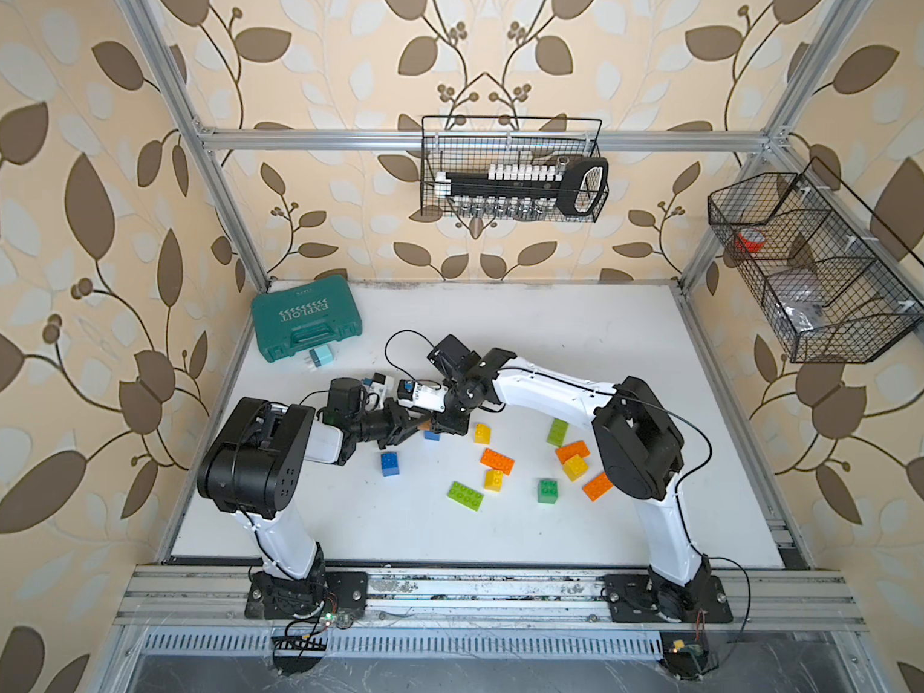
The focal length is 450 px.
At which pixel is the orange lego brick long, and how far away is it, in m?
(491, 458), 0.907 m
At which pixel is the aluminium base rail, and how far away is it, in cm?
(146, 597), 76.6 cm
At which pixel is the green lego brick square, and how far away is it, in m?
(548, 488), 0.840 m
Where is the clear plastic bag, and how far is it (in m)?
(799, 292), 0.737 m
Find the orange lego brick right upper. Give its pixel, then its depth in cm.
(568, 452), 91.2 cm
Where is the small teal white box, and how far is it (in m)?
(322, 355), 1.054 m
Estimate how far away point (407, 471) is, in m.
0.91
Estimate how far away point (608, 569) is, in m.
0.79
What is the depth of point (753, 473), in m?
0.91
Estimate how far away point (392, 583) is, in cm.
77.0
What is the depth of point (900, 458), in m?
0.68
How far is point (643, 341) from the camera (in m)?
1.11
